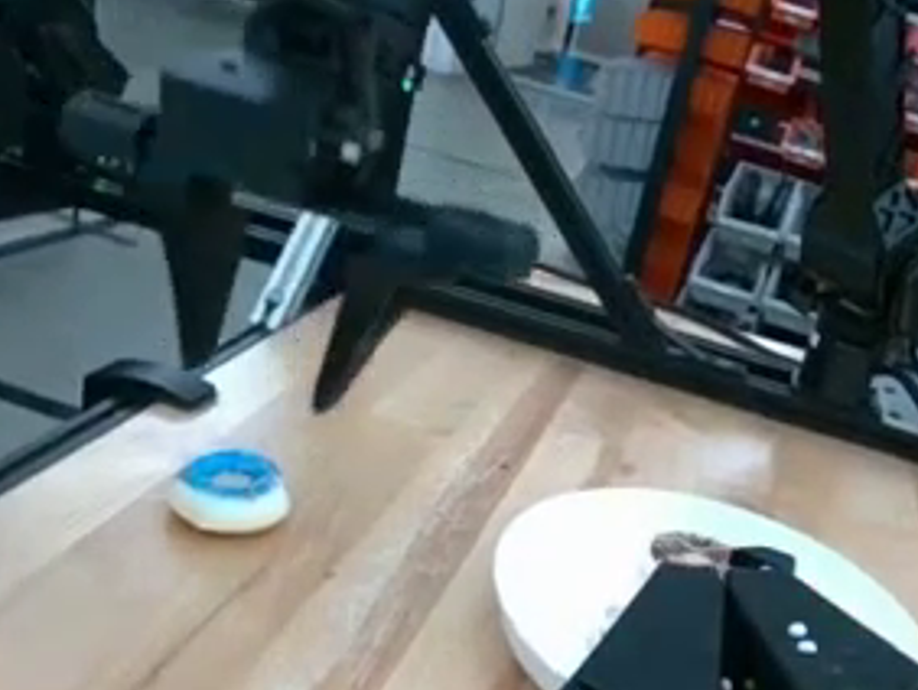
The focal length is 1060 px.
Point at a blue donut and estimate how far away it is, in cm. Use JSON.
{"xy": [236, 473], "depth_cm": 45.3}
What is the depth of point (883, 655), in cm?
8.0
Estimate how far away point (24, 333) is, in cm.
222.9
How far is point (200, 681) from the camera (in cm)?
35.6
